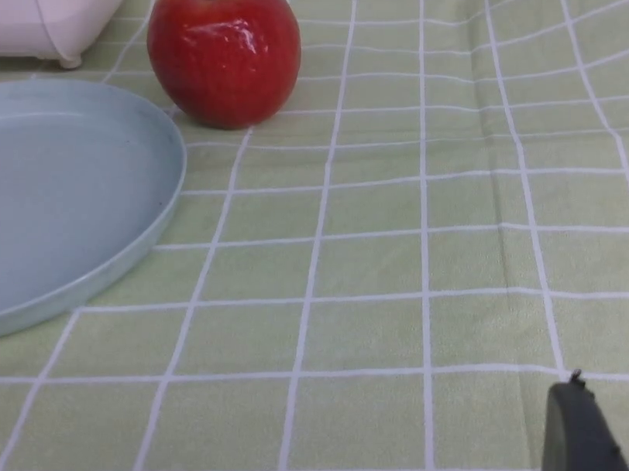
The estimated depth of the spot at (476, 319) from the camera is 0.28 m.
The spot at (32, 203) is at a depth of 0.35 m.
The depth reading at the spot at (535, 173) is 0.34 m.
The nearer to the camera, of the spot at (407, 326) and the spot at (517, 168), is the spot at (407, 326).
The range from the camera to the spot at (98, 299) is 0.30 m.
